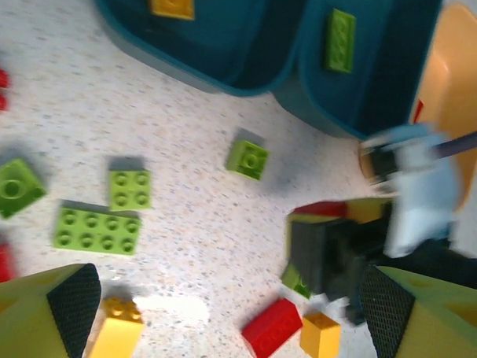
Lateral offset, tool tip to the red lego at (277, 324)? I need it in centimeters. From here, 5.1 cm right.
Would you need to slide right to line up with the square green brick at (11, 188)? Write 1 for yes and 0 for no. 0
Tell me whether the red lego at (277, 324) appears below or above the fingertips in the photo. The red lego at (277, 324) appears below the fingertips in the photo.
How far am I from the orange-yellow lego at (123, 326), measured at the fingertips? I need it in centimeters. It's 18.8 cm.
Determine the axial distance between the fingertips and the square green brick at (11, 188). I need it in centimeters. Roughly 10.8 cm.
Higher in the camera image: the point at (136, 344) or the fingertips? In the camera image, the fingertips appear higher than the point at (136, 344).
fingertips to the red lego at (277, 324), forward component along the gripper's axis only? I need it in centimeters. Still 14.5 cm.
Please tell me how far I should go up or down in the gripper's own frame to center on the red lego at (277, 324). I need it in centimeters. 22.0 cm down in the tool frame.
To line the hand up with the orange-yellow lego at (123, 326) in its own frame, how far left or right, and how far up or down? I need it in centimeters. Move 8.2 cm left and 14.4 cm down.
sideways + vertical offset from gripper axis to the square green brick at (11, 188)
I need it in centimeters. You'd move 14.9 cm left and 3.3 cm down.
